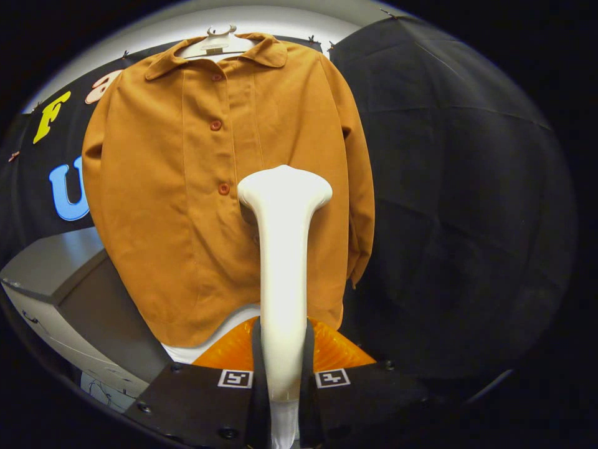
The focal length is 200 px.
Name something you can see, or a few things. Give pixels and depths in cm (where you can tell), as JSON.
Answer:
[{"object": "garment steamer", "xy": [284, 249], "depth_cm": 13.2}, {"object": "orange-brown button-up shirt", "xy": [181, 206], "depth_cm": 23.3}, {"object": "white hanger", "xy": [217, 41]}, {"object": "grey cabinet", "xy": [63, 275]}]

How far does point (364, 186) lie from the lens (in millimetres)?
315

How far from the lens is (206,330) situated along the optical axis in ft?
0.88

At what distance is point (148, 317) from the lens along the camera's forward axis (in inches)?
9.01

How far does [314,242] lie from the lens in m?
0.29

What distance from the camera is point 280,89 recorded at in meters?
0.23

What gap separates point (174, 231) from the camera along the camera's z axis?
0.23 m

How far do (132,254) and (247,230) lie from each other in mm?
173

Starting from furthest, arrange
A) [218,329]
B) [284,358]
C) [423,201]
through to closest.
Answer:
[423,201] > [218,329] > [284,358]

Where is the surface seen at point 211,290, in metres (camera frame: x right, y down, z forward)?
(-0.126, 0.110, 0.262)

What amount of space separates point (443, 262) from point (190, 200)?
0.65 metres

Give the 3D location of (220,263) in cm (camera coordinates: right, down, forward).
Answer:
(-10.6, 6.0, 25.7)

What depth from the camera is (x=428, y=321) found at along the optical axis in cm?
51.9

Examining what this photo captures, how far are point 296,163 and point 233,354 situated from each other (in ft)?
0.81

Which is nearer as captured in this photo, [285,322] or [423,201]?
[285,322]

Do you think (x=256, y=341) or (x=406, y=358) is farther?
(x=406, y=358)

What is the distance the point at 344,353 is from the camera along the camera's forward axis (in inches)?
3.24

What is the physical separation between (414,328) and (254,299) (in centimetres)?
65.0
